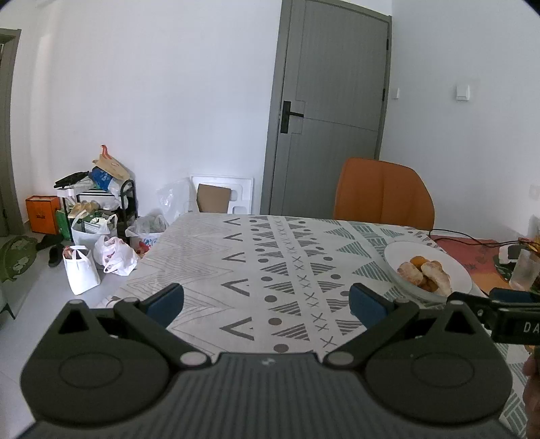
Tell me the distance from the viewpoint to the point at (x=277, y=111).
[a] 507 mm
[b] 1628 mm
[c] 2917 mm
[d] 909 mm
[b] 1628 mm

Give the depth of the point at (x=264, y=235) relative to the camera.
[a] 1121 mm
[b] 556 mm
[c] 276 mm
[b] 556 mm

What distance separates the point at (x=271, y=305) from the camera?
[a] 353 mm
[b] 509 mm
[a] 353 mm

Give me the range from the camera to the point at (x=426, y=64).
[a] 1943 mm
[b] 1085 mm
[b] 1085 mm

